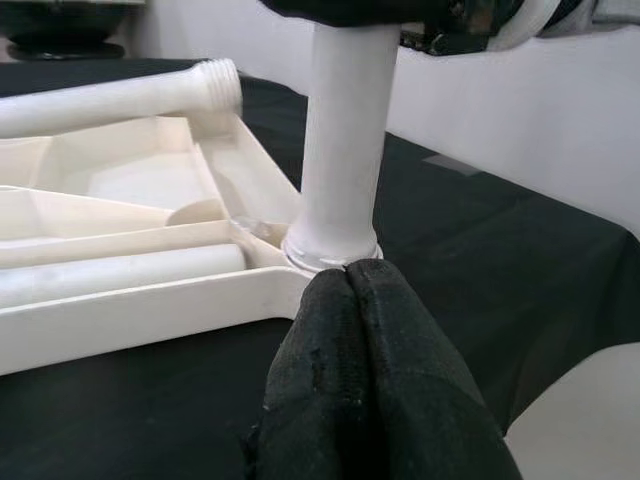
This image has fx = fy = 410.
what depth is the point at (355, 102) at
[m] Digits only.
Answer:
0.175
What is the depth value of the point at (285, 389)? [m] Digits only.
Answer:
0.062
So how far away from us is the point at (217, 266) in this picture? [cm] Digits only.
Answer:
21.1
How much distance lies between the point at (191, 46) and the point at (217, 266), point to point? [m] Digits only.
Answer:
0.832
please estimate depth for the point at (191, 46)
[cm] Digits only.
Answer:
87.5
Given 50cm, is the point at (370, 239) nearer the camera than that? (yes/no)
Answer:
yes
